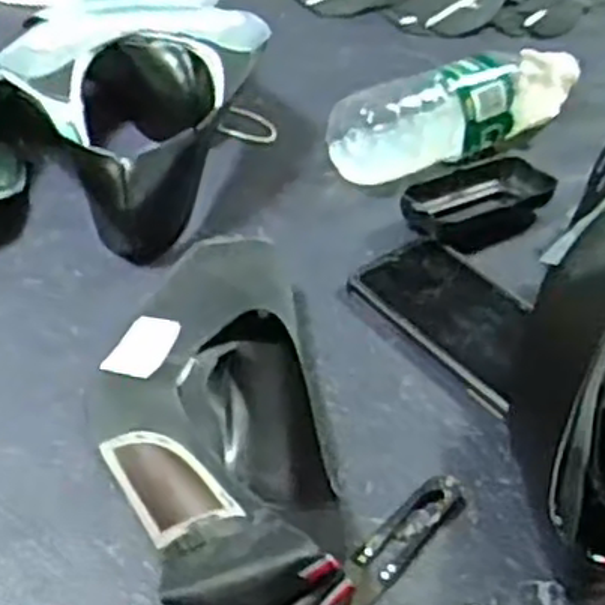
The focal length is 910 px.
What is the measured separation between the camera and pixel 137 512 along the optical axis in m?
0.437

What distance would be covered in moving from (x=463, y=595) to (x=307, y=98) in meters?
0.480

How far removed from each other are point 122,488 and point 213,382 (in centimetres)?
8.0

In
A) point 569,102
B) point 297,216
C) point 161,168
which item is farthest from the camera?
point 569,102

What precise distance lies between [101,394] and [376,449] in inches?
5.94

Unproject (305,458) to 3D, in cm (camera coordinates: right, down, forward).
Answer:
(0.1, 7.7, 44.5)

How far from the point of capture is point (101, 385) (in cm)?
49.4

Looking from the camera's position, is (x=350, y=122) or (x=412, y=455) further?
(x=350, y=122)

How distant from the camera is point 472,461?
0.483m

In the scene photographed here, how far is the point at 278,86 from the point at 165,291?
31.4cm

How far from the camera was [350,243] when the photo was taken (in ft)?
2.033

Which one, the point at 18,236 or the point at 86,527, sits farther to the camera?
the point at 18,236

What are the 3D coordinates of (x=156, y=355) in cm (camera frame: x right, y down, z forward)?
(-8.2, 3.0, 51.0)

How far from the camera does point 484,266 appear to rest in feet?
1.992

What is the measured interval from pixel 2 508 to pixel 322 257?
0.267 metres

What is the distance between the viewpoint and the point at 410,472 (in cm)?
46.9

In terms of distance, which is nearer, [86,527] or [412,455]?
[86,527]

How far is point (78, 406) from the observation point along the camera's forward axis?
0.483 meters

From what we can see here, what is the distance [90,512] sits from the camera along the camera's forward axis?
0.437m

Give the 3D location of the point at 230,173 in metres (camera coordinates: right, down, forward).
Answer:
(-0.052, -0.093, 0.660)

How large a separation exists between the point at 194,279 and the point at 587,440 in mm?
246

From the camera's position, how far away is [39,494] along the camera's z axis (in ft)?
1.450

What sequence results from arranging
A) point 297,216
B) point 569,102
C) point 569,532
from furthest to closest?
point 569,102, point 297,216, point 569,532
